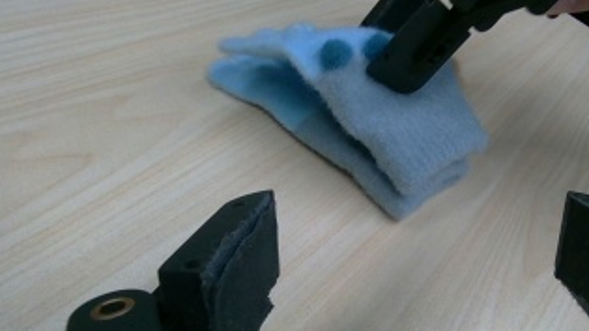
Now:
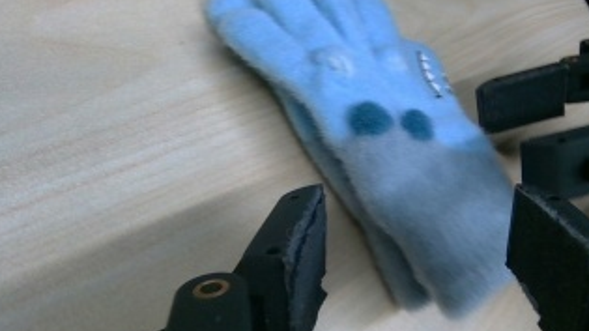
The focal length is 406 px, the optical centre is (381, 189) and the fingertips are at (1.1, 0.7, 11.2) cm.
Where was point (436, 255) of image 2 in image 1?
[390, 152]
